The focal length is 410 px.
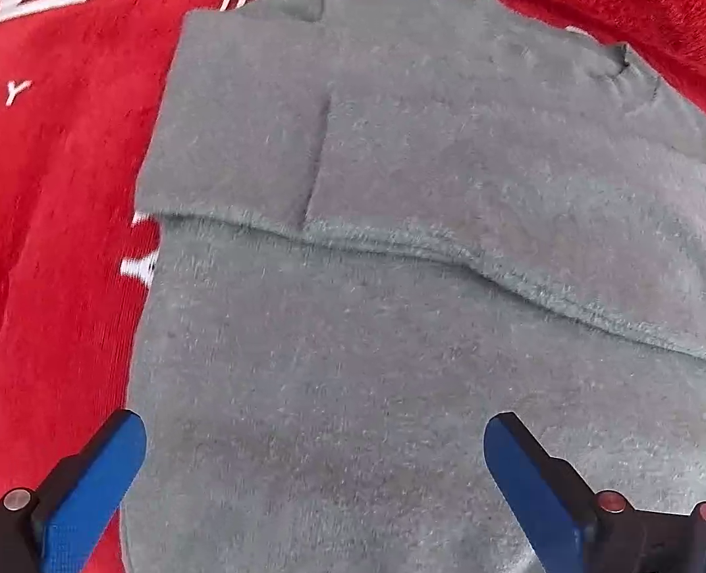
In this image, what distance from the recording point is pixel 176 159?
7.31 inches

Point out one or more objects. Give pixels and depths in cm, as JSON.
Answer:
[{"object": "grey knit garment", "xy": [375, 256], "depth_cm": 18.8}]

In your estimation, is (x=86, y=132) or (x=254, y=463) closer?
(x=254, y=463)

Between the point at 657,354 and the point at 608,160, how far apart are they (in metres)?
0.110

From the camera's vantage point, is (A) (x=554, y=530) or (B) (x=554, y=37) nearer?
(A) (x=554, y=530)

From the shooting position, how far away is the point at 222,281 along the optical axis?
0.593ft

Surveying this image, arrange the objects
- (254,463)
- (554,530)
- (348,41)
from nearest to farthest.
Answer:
(554,530) → (254,463) → (348,41)

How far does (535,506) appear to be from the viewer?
0.076 m

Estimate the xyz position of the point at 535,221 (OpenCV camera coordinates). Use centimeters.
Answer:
(8.8, -3.1, 17.9)

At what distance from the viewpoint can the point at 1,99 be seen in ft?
0.742

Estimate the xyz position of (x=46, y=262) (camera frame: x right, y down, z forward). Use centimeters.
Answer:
(-19.3, -1.7, 20.3)

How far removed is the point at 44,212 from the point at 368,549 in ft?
0.933

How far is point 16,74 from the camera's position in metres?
0.233

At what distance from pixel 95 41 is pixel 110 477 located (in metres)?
0.350

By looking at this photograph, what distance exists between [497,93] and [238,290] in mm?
179

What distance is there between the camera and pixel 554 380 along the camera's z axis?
0.173m

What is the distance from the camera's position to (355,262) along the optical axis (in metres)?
0.187

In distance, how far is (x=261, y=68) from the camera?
20.2 cm
